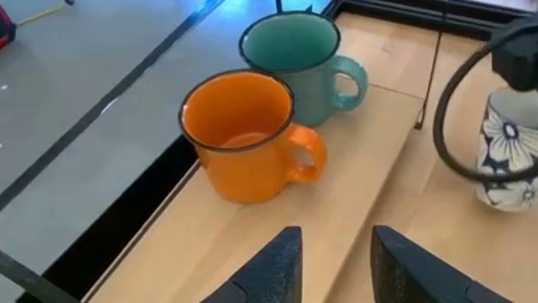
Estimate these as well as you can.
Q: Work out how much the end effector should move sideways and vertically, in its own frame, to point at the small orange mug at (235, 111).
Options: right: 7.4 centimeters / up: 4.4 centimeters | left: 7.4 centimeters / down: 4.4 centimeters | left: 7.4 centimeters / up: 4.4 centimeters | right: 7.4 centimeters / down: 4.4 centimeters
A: left: 7.4 centimeters / down: 4.4 centimeters
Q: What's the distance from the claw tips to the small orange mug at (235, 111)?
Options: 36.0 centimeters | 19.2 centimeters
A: 36.0 centimeters
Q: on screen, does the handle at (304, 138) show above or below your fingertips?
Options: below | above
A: above
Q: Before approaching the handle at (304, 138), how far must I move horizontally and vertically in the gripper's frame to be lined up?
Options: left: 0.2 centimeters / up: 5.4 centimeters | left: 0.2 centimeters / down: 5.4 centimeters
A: left: 0.2 centimeters / down: 5.4 centimeters
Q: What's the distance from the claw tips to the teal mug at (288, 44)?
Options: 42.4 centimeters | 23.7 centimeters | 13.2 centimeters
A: 42.4 centimeters
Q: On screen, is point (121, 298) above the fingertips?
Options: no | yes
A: no
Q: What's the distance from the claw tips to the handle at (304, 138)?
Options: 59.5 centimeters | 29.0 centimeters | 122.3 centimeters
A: 29.0 centimeters
